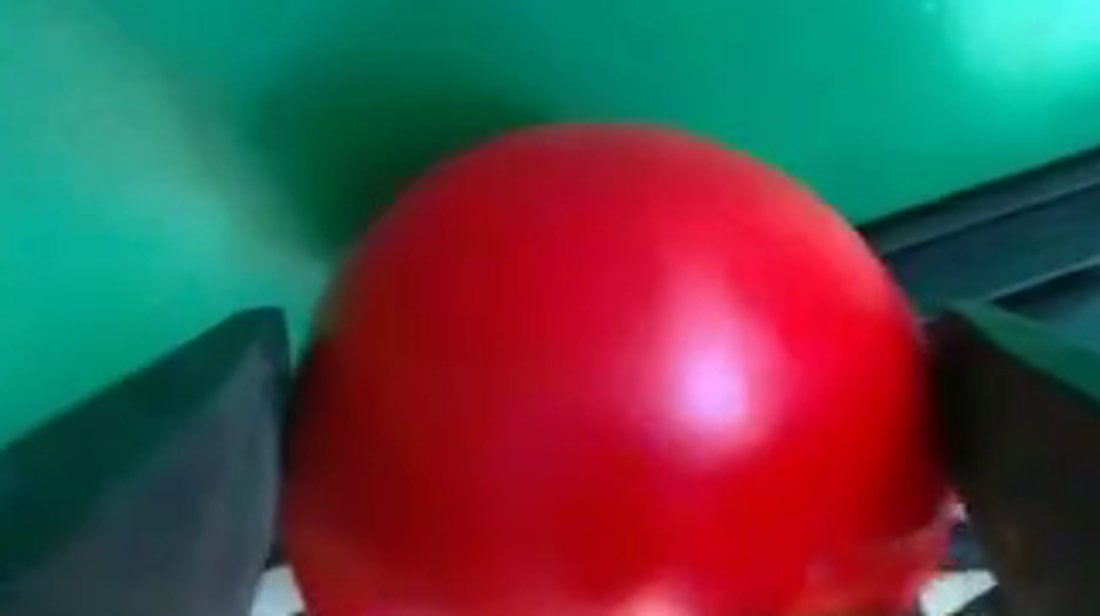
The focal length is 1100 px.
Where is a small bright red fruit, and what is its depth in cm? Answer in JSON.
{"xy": [607, 420], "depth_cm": 8.8}
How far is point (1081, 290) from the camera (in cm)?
15.5
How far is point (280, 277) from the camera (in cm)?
14.1
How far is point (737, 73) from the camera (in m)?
0.14
